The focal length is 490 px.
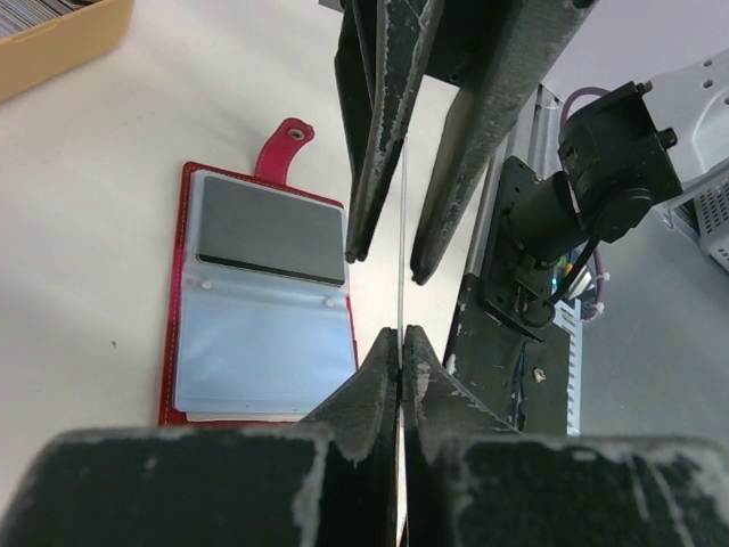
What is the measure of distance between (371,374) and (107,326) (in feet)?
0.59

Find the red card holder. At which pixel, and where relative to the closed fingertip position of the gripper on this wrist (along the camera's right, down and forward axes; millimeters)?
(259, 308), offset (-67, 0, 121)

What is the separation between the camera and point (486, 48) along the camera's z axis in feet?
0.41

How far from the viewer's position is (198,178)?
0.925 ft

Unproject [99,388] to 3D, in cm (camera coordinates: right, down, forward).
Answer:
(-11.4, 5.0, 22.3)

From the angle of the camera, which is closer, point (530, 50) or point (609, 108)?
point (530, 50)

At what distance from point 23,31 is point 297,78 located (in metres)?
0.18

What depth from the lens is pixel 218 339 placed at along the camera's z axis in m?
0.25

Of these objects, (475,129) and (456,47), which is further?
(456,47)

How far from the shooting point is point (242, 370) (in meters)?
0.25

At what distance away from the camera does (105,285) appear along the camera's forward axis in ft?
0.80

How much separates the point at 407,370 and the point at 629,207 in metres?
0.29

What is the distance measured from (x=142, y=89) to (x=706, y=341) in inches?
24.77

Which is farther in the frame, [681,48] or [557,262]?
[681,48]

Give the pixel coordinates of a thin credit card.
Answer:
(401, 302)

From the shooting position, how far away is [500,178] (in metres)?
0.46

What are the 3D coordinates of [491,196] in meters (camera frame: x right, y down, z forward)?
(0.116, -0.070, 0.441)

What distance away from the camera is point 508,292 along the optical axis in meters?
0.39

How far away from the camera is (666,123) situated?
305mm
